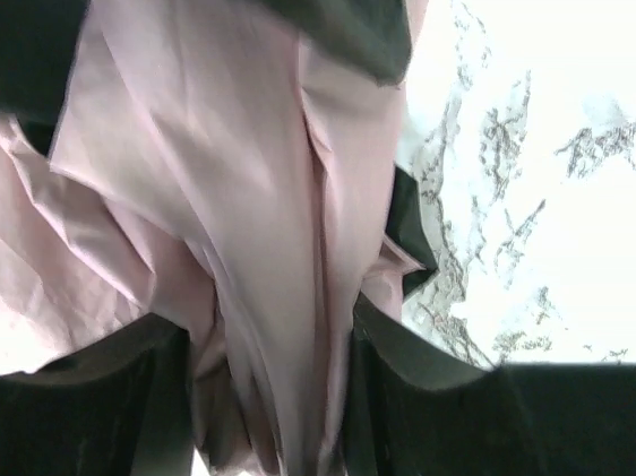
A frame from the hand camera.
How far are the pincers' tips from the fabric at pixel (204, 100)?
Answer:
I estimate 8.2 centimetres.
